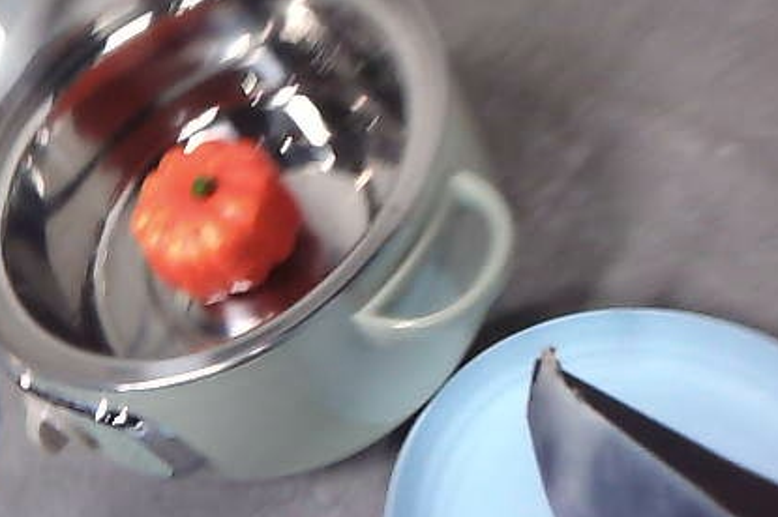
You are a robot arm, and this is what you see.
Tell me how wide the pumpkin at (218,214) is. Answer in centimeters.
7.4 centimeters
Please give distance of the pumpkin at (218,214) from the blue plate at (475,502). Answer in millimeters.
171 millimeters
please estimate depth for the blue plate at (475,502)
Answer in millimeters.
373 millimeters
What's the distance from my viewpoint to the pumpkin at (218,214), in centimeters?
38.8 centimeters
